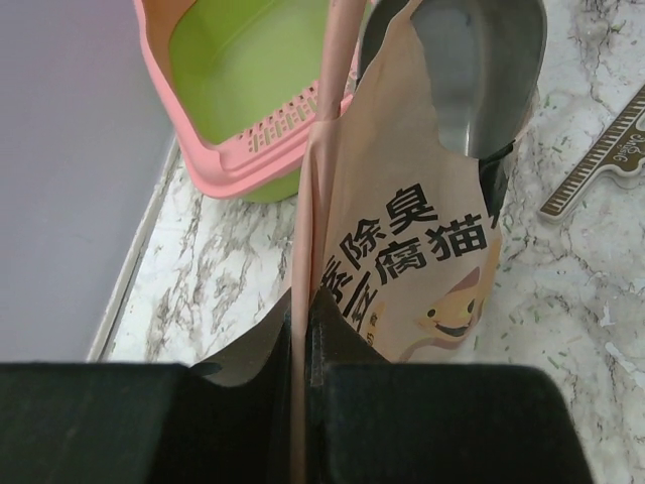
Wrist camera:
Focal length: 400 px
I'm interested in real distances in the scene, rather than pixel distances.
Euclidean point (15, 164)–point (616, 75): 24.0 inches.
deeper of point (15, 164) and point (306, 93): Point (15, 164).
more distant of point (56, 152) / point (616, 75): Point (56, 152).
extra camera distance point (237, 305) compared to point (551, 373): 6.1 inches.
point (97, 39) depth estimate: 19.7 inches.
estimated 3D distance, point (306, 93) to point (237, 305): 9.3 inches.
